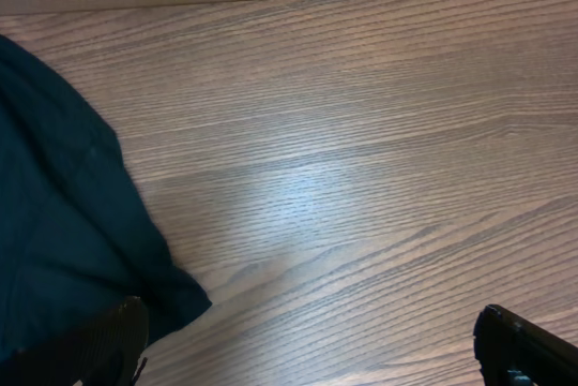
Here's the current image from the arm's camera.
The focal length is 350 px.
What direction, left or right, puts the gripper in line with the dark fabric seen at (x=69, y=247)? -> Pretty sure it's left.
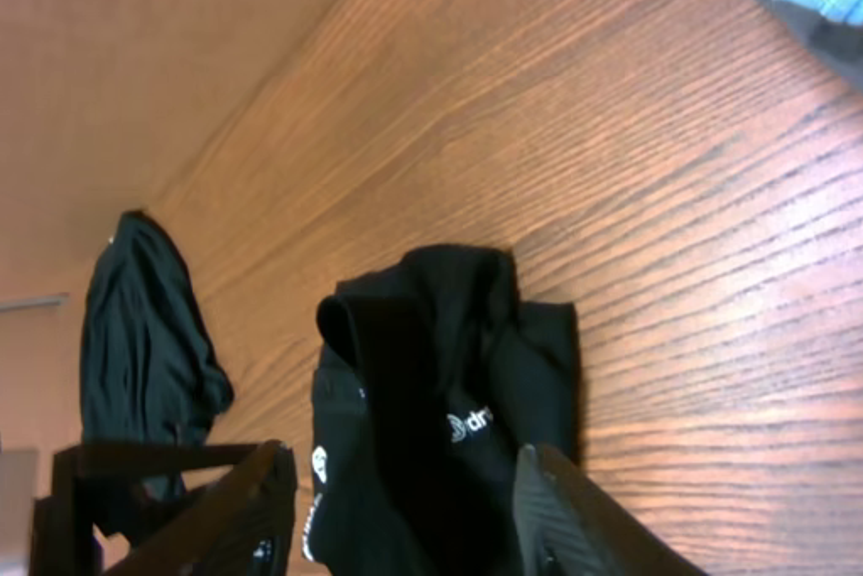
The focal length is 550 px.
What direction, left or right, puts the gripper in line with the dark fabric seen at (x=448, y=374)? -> Pretty sure it's right.
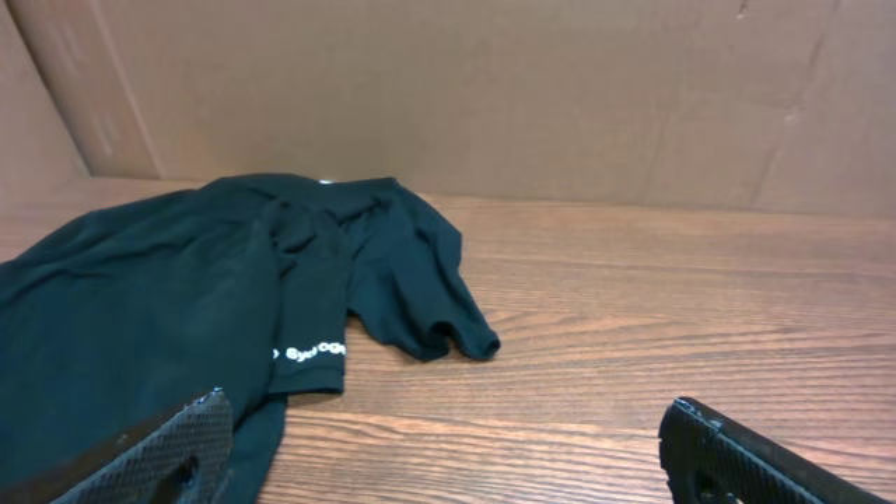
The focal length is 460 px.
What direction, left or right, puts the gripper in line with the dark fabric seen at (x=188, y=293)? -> Pretty sure it's left.
